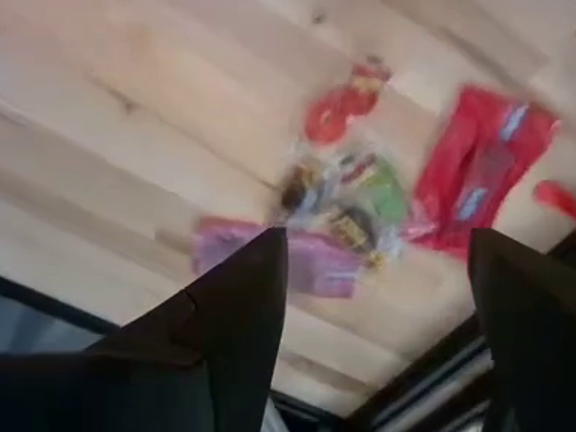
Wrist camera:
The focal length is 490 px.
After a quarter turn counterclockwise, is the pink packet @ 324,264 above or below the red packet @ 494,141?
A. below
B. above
A.
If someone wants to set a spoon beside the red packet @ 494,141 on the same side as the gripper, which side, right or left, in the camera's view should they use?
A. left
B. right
A.
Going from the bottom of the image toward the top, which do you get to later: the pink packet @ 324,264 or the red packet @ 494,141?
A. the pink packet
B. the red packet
B.
